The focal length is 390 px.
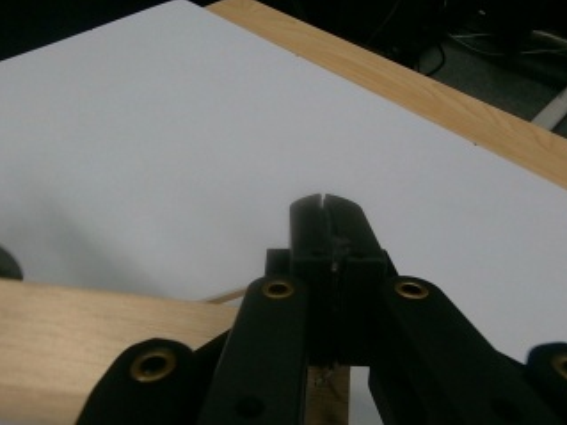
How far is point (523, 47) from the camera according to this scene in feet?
5.320

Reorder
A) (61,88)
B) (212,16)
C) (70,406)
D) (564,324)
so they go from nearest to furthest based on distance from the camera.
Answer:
(70,406) → (564,324) → (61,88) → (212,16)

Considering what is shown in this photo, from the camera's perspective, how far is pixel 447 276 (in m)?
0.240

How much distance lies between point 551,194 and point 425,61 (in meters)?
1.519

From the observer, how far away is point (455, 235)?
260 millimetres

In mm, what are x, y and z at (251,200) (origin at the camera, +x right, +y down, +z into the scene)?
(-23, -9, 277)

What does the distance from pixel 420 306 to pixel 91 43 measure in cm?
46.0

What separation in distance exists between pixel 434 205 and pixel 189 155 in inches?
7.45

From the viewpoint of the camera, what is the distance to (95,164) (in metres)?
0.296

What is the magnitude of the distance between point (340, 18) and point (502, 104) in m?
0.676

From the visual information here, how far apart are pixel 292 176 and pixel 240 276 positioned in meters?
0.092

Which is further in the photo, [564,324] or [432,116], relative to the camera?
[432,116]

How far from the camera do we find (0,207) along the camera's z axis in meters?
0.267

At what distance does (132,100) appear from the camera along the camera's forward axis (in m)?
0.350

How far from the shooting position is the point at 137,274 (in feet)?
0.774

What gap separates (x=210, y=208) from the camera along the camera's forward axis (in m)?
0.270

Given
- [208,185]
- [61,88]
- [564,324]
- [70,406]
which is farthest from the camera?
[61,88]

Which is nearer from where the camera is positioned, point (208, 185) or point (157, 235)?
point (157, 235)

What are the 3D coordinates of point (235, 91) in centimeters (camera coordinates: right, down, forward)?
(-4.5, -11.3, 36.2)

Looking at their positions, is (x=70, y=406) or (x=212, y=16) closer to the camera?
(x=70, y=406)

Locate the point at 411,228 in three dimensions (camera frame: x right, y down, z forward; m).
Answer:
(0.087, 0.011, 0.264)

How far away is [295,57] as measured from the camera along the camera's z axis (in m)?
0.403

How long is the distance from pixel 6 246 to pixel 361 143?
0.265 m
